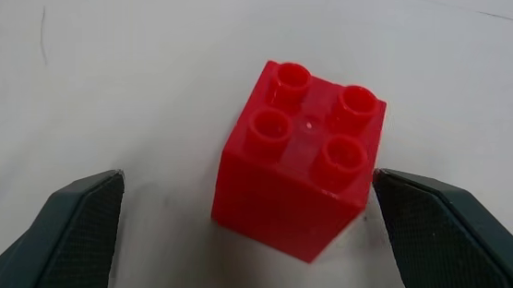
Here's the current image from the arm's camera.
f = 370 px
the red cube observed depth = 8.0 cm
the red cube estimated length = 4.5 cm
object width the red cube = 3.1 cm
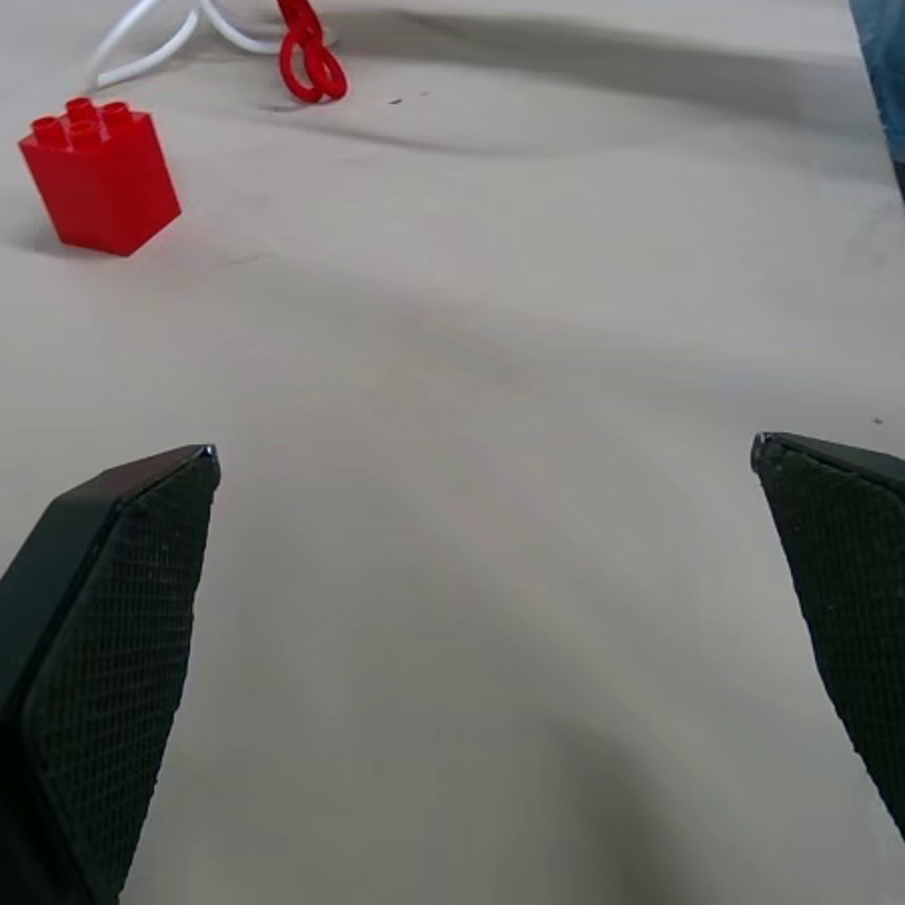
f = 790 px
the red cube observed depth = 24.3 cm
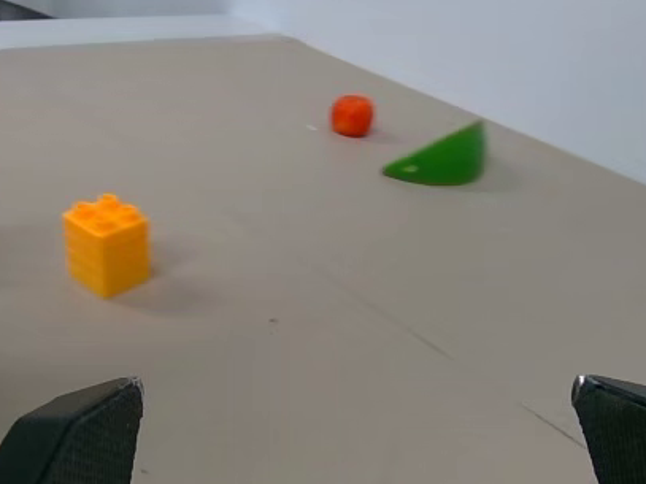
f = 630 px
the yellow cube observed depth = 30.0 cm
